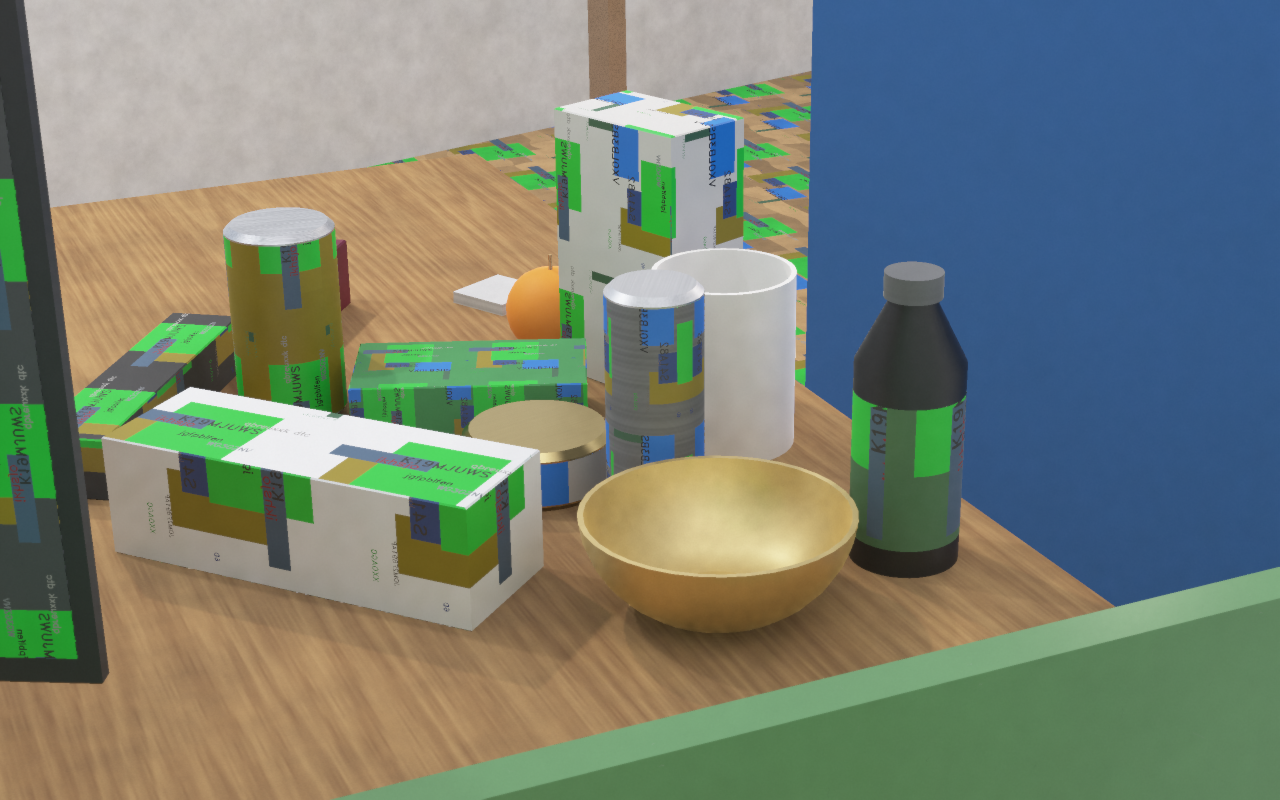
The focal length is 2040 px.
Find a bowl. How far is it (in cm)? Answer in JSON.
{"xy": [717, 537], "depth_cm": 106.1}
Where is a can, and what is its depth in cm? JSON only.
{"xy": [653, 368], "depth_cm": 105.7}
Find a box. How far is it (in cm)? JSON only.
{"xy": [328, 505], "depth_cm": 100.8}
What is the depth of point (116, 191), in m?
4.339
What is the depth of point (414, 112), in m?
4.769
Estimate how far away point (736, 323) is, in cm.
114.3
